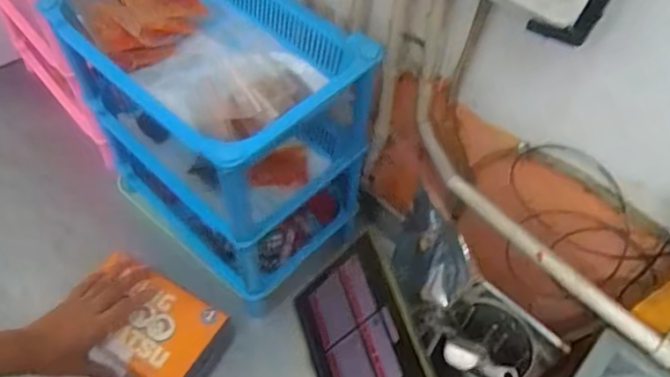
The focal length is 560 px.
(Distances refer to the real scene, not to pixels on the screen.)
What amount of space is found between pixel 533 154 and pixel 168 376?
47.5 cm

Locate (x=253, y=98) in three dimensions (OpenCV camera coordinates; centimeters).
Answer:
(-7.3, -7.9, 49.4)

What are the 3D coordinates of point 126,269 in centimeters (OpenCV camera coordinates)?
(-25.6, 9.9, 67.4)

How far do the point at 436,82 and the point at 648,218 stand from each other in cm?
25.2

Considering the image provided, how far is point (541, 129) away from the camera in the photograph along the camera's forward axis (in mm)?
591

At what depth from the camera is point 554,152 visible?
600 millimetres

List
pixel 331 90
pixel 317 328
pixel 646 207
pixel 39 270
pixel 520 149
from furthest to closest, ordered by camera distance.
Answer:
pixel 39 270
pixel 317 328
pixel 520 149
pixel 646 207
pixel 331 90

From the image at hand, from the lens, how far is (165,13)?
0.591 metres

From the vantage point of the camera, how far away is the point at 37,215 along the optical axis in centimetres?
82.2

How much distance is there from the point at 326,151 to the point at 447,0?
0.212 meters

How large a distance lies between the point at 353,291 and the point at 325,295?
5.3cm

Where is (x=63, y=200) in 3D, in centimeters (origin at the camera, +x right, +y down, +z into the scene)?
(-41.0, 1.8, 82.8)

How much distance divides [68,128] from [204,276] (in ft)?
1.136

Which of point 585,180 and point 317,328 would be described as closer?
point 585,180

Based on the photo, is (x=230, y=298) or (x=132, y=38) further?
(x=230, y=298)

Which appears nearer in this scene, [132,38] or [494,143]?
[132,38]

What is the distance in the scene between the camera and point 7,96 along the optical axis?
913 mm

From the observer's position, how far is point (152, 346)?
0.638 metres

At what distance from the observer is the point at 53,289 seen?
0.781m

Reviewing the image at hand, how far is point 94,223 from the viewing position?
0.810 m

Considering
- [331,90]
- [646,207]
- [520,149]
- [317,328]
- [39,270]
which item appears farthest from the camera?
[39,270]

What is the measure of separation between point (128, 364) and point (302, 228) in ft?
0.928

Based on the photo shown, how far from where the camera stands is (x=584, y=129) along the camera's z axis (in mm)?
559
